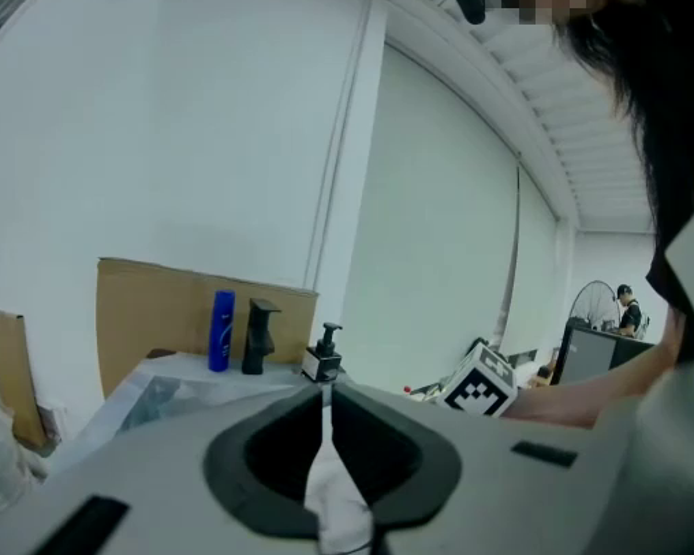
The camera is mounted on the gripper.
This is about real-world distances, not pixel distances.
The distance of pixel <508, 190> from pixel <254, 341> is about 221.5cm.
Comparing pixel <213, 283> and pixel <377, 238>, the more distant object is pixel <377, 238>.
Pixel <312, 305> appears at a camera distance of 55.7cm.
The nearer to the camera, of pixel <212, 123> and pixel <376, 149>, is pixel <212, 123>.
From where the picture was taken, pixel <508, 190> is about 154.5cm away.
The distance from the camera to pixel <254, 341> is 36.7cm.
